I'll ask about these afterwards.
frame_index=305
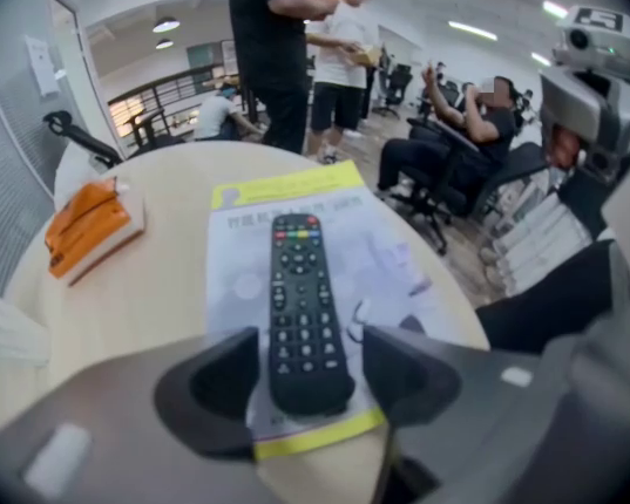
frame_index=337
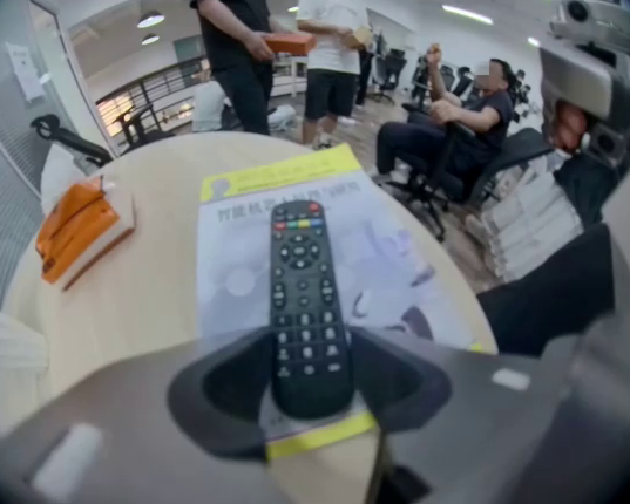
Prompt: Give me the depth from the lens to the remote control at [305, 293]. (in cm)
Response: 10.6

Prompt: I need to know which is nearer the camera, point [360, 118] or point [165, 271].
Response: point [165, 271]

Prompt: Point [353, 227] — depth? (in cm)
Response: 15.4

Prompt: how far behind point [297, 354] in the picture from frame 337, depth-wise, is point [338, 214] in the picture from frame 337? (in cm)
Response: 6.9

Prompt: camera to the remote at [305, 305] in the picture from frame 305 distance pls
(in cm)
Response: 11.0

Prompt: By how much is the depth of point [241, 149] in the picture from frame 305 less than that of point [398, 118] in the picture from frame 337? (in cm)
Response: 192.3

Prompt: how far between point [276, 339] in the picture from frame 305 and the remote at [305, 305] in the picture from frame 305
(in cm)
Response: 2.7

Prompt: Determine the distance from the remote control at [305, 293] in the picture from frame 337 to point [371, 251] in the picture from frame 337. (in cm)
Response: 6.9

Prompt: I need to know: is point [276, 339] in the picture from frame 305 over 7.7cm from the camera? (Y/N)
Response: Y.

